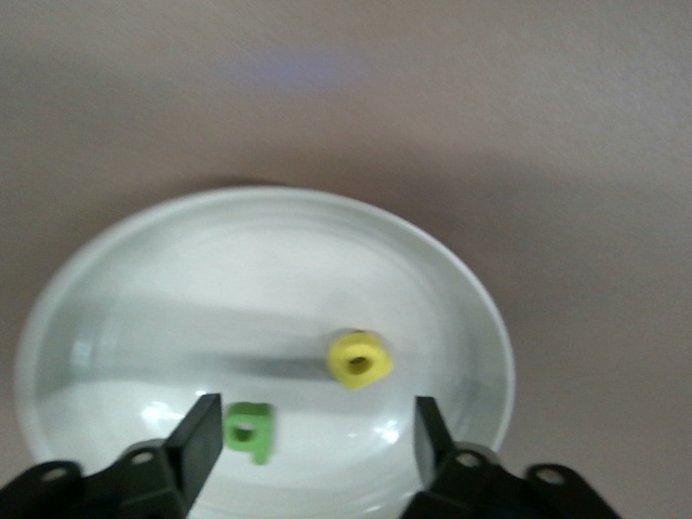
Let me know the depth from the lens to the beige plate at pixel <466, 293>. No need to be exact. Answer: 166 millimetres
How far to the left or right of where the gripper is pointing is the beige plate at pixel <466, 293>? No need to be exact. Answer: 57 millimetres right
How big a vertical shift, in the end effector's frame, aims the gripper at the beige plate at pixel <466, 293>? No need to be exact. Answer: 46 millimetres up
